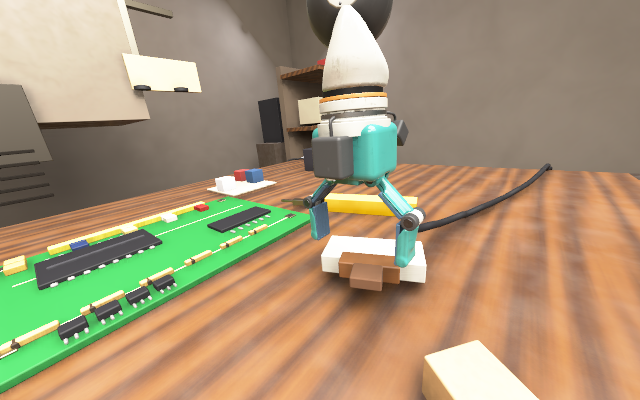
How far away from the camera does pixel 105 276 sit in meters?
0.361

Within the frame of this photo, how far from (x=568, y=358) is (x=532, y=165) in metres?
2.350

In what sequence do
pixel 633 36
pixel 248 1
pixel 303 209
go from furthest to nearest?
pixel 248 1 → pixel 633 36 → pixel 303 209

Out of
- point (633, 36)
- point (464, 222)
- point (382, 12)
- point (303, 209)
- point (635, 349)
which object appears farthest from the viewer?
point (633, 36)

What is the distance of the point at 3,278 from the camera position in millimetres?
379

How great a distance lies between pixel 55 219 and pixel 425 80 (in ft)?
8.665

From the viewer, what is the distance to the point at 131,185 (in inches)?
79.20

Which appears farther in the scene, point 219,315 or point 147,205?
point 147,205

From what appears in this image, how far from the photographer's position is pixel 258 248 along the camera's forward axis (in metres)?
0.415

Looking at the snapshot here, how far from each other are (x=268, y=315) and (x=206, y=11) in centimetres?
297.7

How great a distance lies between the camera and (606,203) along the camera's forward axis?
0.494 m

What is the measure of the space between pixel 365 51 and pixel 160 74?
1086mm

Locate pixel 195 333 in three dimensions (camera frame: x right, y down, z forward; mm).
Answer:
(-135, 145, 257)

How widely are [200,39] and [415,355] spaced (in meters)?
2.925

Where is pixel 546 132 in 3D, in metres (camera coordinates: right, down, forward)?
(1.752, -0.522, 1.830)

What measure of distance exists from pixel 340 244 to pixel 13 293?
0.472 meters

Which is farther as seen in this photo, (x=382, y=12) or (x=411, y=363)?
(x=411, y=363)

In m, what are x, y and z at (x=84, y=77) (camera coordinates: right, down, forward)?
(-0.789, -0.411, 0.793)

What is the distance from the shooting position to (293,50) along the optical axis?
3096 mm

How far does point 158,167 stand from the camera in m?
2.146

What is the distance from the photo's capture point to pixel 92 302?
0.999 feet

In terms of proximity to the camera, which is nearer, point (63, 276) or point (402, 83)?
point (63, 276)

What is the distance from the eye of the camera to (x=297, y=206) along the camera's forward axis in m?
0.632
